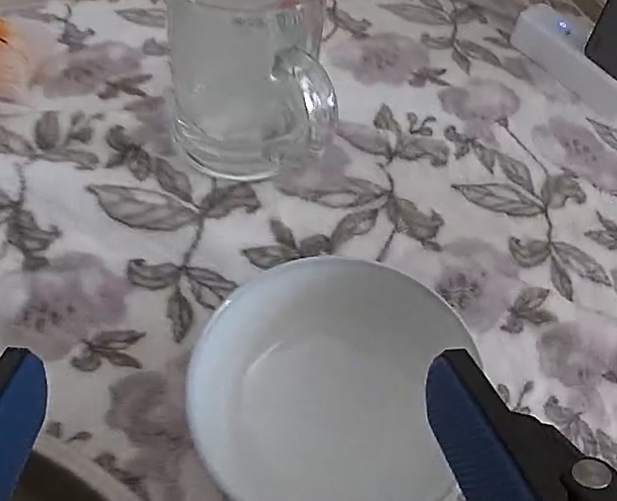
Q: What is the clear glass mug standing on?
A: The mug is standing on a cloth with a flower and leaf print.
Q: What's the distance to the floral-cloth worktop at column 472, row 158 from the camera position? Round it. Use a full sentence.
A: In camera coordinates, the floral-cloth worktop at column 472, row 158 has a depth of 36 cm.
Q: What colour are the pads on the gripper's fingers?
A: Blue and black
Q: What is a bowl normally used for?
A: A bowl is normally used for holding or serving food.
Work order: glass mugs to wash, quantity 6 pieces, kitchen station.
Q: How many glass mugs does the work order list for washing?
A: 6 pieces
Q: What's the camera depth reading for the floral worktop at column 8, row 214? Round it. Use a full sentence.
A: From the lens, the floral worktop at column 8, row 214 is about 29 cm away.
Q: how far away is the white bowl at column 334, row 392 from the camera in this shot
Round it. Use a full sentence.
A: Seen from the camera, the white bowl at column 334, row 392 lies at a depth of 24 cm.
